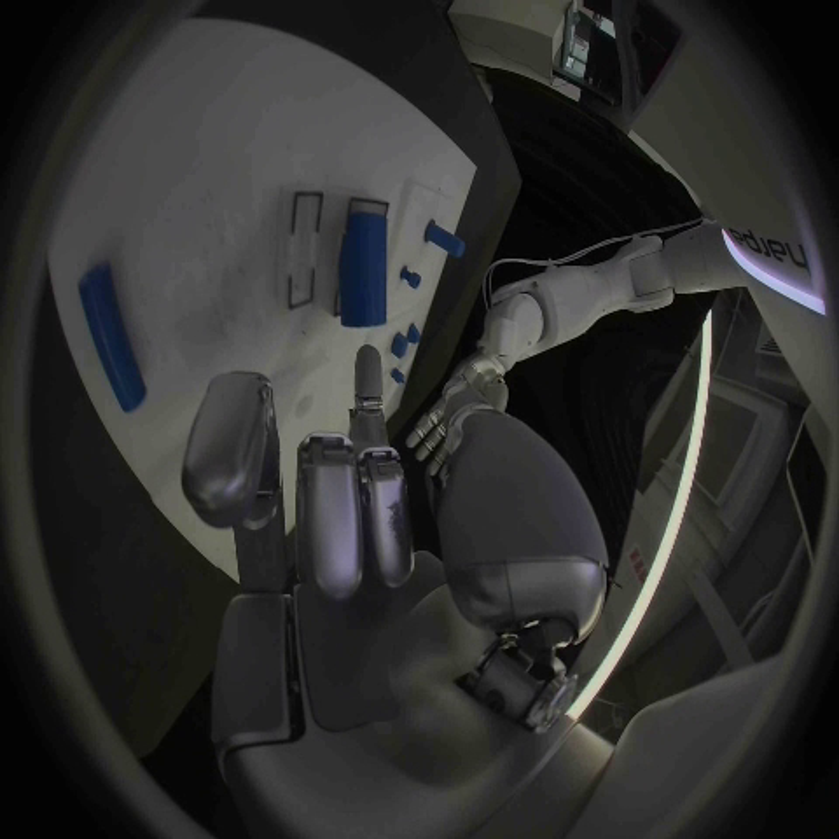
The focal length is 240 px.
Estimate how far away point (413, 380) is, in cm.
49.9
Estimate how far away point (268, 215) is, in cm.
9.1
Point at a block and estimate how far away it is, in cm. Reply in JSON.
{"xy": [362, 263], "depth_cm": 13.3}
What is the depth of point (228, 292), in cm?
9.3
